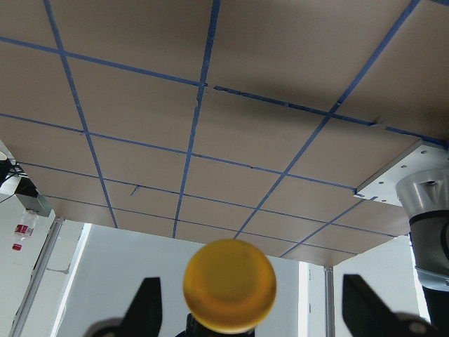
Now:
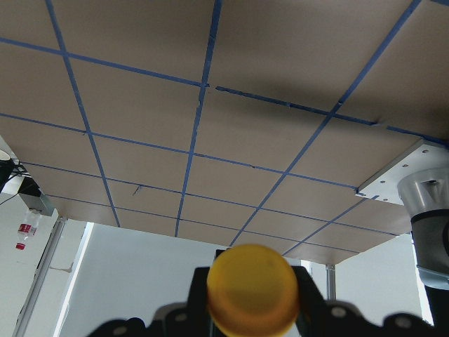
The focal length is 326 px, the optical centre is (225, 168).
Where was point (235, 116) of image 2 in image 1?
[233, 116]
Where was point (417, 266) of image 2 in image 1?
[416, 267]
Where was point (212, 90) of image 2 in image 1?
[211, 90]
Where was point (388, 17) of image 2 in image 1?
[387, 17]
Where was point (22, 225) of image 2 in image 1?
[18, 226]
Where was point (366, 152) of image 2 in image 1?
[365, 153]
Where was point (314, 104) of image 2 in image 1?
[313, 105]
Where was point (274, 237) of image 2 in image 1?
[272, 238]
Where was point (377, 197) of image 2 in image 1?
[376, 198]
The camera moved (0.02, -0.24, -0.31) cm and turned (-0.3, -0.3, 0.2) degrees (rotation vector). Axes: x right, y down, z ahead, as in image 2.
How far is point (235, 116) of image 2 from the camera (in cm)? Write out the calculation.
Match in image 1: (233, 116)
Lens distortion: small
With the camera's turn undone = (233, 116) rotated by (0.3, 0.3, -0.2) degrees = (235, 114)
Parallax in y = 114 − 116 = -2 px, too small to triangulate
Depth ≈ 64.6 cm
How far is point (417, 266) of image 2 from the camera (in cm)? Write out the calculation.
Match in image 1: (416, 267)
Lens distortion: small
With the camera's turn undone = (416, 267) rotated by (0.3, 0.3, -0.2) degrees = (418, 265)
Parallax in x = 418 − 417 = 1 px, too small to triangulate
Depth ≈ 65.9 cm
